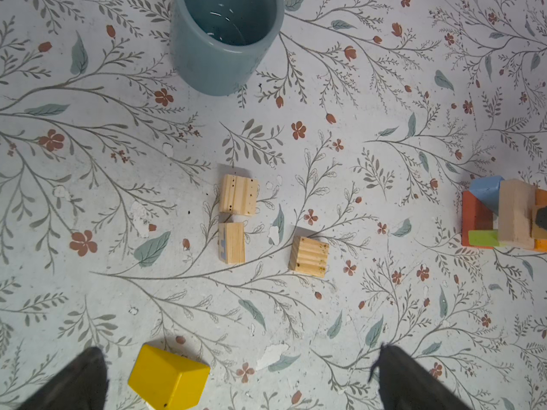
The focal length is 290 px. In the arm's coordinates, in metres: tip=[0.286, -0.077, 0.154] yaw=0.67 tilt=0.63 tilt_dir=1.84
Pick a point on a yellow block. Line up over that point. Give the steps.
Yellow block: at (168, 378)
Going straight down, the gripper lands at: (193, 285)
Gap right in the image ≈ -0.018 m
Gap up in the image ≈ -0.056 m
Image right, in the arm's axes = (cos(yaw), sin(yaw)) = (cos(0.67), sin(0.67)) = (0.784, 0.621)
Image up, in the arm's axes = (-sin(yaw), cos(yaw)) = (-0.621, 0.784)
Move = gap right · image right + gap up · image up = -0.018 · (0.784, 0.621) + (-0.056) · (-0.621, 0.784) = (0.021, -0.055) m
New position = tip + move = (0.286, -0.077) + (0.021, -0.055) = (0.307, -0.132) m
Length of the move = √(0.021² + (-0.055)²) = 0.059 m
Lined up before the move (within 0.02 m)? 0.059 ≥ 0.02, so no
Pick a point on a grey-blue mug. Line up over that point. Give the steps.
Grey-blue mug: at (227, 18)
Going straight down, the gripper lands at: (193, 285)
Gap right in the image ≈ 0.025 m
Gap up in the image ≈ 0.214 m
Image right, in the arm's axes = (cos(yaw), sin(yaw)) = (cos(0.67), sin(0.67)) = (0.784, 0.621)
Image up, in the arm's axes = (-sin(yaw), cos(yaw)) = (-0.621, 0.784)
Move = gap right · image right + gap up · image up = 0.025 · (0.784, 0.621) + 0.214 · (-0.621, 0.784) = (-0.113, 0.183) m
New position = tip + move = (0.286, -0.077) + (-0.113, 0.183) = (0.173, 0.106) m
Length of the move = √((-0.113)² + 0.183²) = 0.215 m
Lined up before the move (within 0.02 m)? 0.215 ≥ 0.02, so no
